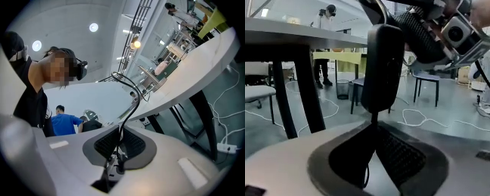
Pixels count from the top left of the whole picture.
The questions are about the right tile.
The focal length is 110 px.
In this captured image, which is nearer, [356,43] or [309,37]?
[309,37]

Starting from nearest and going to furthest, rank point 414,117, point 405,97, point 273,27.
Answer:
point 273,27, point 414,117, point 405,97

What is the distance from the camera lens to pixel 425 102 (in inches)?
68.41

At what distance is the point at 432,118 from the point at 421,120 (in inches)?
6.16

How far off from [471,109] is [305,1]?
459.1 cm

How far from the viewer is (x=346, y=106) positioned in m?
1.605

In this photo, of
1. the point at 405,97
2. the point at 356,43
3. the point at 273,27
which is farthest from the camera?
the point at 405,97

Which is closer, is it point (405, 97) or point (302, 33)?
point (302, 33)

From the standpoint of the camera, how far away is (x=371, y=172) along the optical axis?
2.480 ft

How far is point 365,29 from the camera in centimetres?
463.0

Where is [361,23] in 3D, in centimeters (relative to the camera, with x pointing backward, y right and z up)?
(-460.7, -30.8, 349.6)

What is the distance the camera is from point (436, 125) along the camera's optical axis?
3.753 feet

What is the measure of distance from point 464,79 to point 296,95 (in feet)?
13.243

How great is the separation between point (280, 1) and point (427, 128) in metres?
4.516

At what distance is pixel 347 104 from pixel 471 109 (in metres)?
1.820

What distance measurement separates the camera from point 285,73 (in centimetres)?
261.3

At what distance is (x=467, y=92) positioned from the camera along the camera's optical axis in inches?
80.58

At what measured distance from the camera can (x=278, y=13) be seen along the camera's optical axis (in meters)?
2.791

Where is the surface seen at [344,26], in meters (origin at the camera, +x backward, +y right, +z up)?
(-5.222, -1.299, 3.762)

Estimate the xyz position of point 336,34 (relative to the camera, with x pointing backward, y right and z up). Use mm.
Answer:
(-190, -60, 118)

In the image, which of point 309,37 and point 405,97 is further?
point 405,97

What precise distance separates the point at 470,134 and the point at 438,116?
0.439 m

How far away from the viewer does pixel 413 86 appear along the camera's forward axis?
103.42 inches
